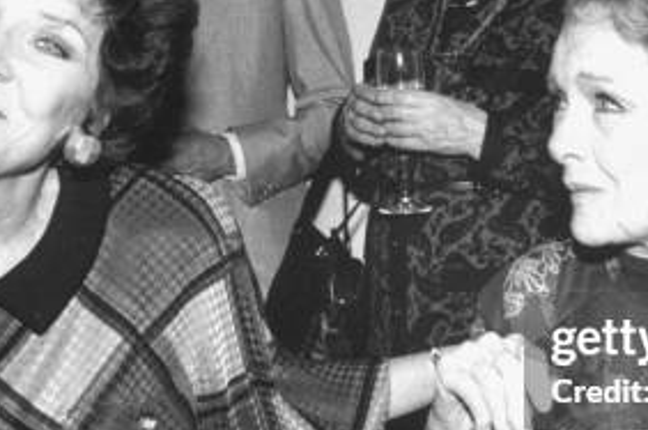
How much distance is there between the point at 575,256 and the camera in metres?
1.91

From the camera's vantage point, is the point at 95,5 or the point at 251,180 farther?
the point at 251,180

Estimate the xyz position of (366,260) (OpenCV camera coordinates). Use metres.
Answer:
(0.09, 0.10, 2.95)

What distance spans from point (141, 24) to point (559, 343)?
2.28 feet

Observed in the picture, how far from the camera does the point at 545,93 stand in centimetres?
271

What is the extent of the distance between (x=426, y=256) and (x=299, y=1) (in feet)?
3.18

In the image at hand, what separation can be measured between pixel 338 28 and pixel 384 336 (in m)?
0.95

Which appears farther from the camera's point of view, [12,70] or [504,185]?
[504,185]

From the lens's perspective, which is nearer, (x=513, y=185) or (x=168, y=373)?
(x=168, y=373)

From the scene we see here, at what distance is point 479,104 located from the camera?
277 centimetres

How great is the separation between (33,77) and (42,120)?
6 cm

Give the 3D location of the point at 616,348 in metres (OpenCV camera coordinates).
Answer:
(0.38, 0.17, 1.82)

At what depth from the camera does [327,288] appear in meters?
2.95

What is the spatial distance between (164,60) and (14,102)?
0.87 feet

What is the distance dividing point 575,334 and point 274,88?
1.77 m

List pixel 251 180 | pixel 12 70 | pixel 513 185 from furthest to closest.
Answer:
pixel 251 180
pixel 513 185
pixel 12 70

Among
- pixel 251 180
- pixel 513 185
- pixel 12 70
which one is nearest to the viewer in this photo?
pixel 12 70

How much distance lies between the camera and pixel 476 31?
2829mm

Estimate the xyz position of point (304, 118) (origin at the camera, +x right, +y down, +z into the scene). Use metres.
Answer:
(-0.05, -0.23, 3.35)

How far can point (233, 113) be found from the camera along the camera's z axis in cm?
347

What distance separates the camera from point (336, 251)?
9.83ft

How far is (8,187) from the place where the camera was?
1.81 m

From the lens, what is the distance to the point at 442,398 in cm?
173
